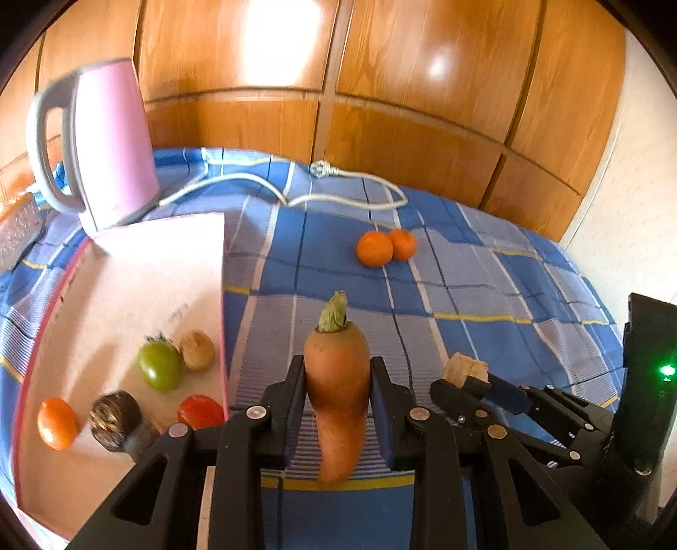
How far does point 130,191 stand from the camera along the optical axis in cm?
24.0

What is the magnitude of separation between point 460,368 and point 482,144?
483 mm

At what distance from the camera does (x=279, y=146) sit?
405mm

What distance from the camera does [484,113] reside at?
354mm

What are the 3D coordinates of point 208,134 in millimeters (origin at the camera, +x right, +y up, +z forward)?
(-232, 292, 367)

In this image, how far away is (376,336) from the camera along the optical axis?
21.7cm

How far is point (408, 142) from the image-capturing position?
412mm

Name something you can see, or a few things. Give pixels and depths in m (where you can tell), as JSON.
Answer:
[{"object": "pink kettle", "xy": [106, 144]}, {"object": "green tomato", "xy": [160, 366], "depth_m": 0.127}, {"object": "pink tray", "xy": [127, 305], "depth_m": 0.180}, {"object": "red tomato", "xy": [201, 411], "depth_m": 0.121}, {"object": "kiwi", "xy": [197, 350], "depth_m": 0.146}, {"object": "orange carrot", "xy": [337, 394], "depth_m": 0.098}]

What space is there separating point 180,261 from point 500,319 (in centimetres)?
35.7

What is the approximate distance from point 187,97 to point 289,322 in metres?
0.448

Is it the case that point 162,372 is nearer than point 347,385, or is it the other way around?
point 347,385

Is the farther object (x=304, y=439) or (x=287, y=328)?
(x=287, y=328)

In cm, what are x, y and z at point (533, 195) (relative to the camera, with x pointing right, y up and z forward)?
(49.5, 24.8, 47.8)

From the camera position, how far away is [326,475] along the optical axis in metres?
0.120

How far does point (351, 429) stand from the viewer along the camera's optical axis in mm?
102

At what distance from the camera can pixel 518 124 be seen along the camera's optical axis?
0.356m

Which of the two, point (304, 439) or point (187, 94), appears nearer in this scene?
point (304, 439)

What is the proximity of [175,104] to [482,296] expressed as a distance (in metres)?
0.586
